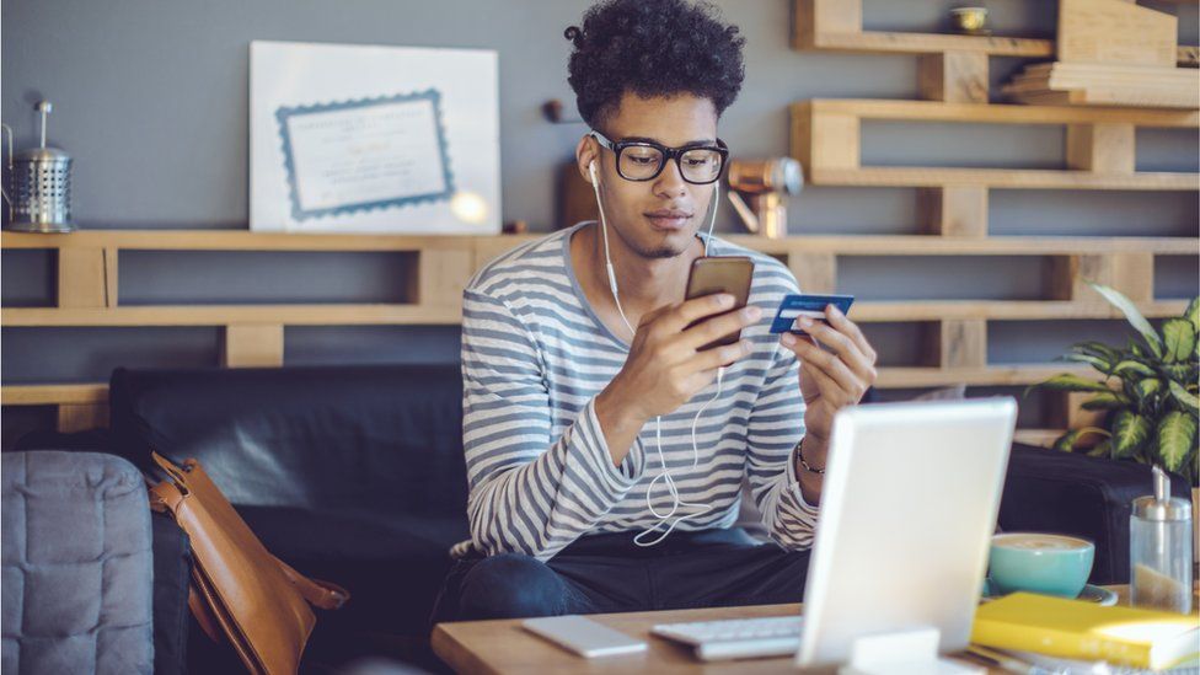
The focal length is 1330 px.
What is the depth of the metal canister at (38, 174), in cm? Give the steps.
Edge pixels: (38, 98), (37, 232)
True size: about 26.5 cm
Size in pixels = sqrt((38 - 37)^2 + (232 - 98)^2) = 134 px
Depth = focal length * true size / size in pixels = 1330 * 26.5 / 134 = 263.0 cm
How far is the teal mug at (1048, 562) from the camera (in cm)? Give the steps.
Edge pixels: (988, 562), (1093, 567)
True size: about 10.9 cm
Size in pixels = sqrt((1093 - 988)^2 + (567 - 562)^2) = 105 px
Depth = focal length * true size / size in pixels = 1330 * 10.9 / 105 = 138.1 cm
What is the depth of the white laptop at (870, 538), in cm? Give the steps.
Edge pixels: (651, 629), (973, 629)
True size: about 26.0 cm
Size in pixels = 973 - 651 = 322 px
Depth = focal length * true size / size in pixels = 1330 * 26.0 / 322 = 107.4 cm
